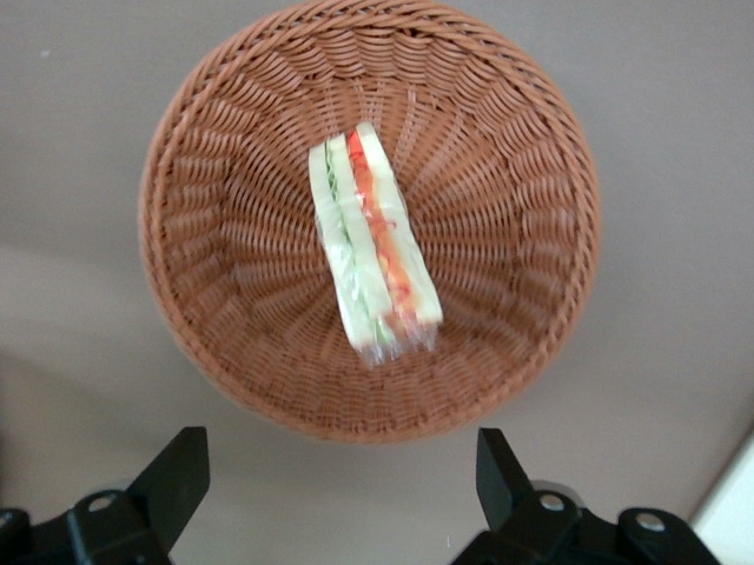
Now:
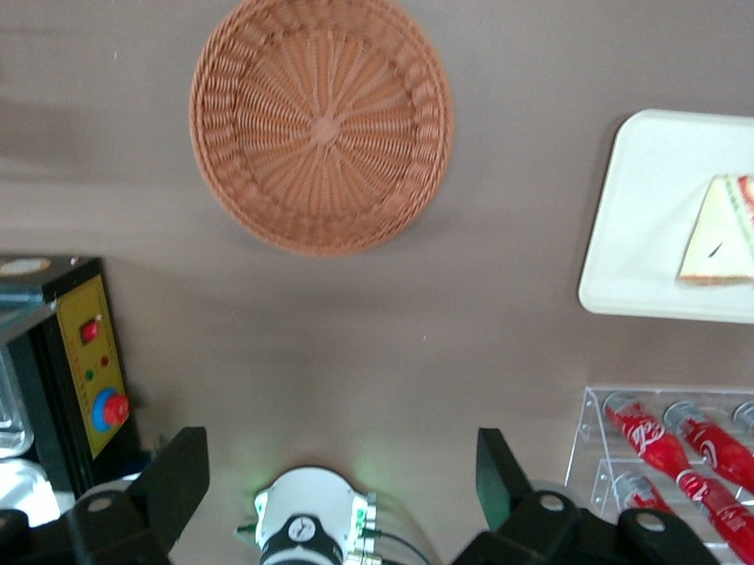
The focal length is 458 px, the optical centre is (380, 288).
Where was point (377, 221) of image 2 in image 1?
[423, 396]
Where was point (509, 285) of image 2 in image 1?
[594, 502]
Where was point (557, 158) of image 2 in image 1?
[722, 347]
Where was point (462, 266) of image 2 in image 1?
[532, 465]
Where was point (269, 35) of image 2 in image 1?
[308, 77]
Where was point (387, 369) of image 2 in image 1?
out of view
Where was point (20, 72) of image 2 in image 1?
out of view
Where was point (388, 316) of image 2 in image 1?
[404, 507]
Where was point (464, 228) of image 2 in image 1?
[550, 416]
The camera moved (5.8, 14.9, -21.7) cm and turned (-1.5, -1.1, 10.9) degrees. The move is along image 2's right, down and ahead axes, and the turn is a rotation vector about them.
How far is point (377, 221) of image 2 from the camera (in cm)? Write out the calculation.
In image 1: (423, 396)
Lens distortion: small
With the camera's turn undone = (423, 396) rotated by (1.5, 1.1, -10.9) degrees = (450, 373)
Disparity in y = 373 − 221 = 152 px
Pixels from centre = 373 − 288 = 85 px
Depth = (focal length × move down − pixels from centre × move ahead) / disparity = (458 × 14.9 − 85 × (-21.7)) / 152 = (6824.2 − (-1844.5)) / 152 = 8668.7 / 152 = 57.0 cm
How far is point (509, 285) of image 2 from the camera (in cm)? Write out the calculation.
In image 1: (594, 502)
Lens distortion: small
With the camera's turn undone = (594, 502) rotated by (1.5, 1.1, -10.9) degrees = (638, 445)
Disparity in y = 445 − 285 = 160 px
Pixels from centre = 445 − 288 = 157 px
Depth = (focal length × move down − pixels from centre × move ahead) / disparity = (458 × 14.9 − 157 × (-21.7)) / 160 = (6824.2 − (-3406.9)) / 160 = 10231.1 / 160 = 63.9 cm
